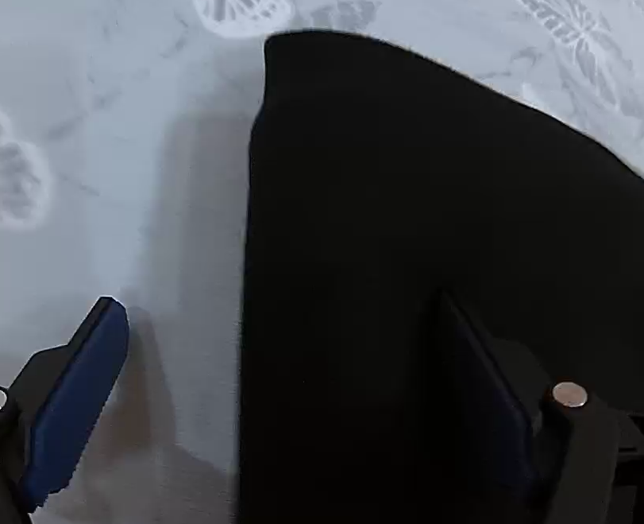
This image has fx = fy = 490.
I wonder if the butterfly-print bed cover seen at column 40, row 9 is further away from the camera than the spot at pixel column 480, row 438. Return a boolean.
True
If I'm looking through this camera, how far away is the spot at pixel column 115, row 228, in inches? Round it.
5in.
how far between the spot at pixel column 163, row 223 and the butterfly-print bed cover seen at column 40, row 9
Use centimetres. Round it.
10cm.
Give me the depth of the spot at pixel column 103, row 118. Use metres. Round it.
0.14m.
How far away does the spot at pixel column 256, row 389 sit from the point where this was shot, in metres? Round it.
0.13m.
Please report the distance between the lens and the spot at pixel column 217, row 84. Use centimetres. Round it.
16cm.
